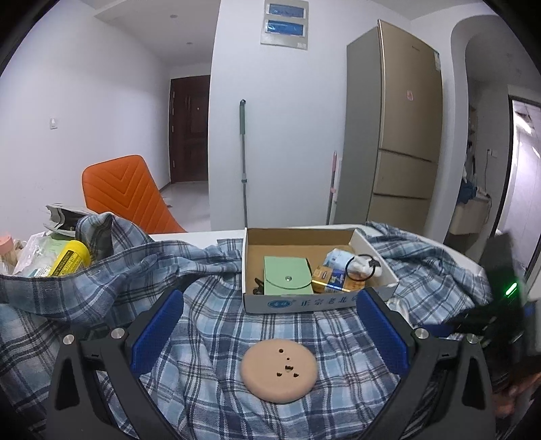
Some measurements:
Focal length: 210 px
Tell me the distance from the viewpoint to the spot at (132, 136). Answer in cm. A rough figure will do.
212 centimetres
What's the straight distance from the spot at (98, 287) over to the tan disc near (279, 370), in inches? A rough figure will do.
8 inches
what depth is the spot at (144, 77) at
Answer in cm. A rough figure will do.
202 centimetres
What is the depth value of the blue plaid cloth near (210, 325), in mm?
243 millimetres
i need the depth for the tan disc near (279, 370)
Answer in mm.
179 millimetres
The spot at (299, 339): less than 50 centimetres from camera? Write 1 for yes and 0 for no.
1
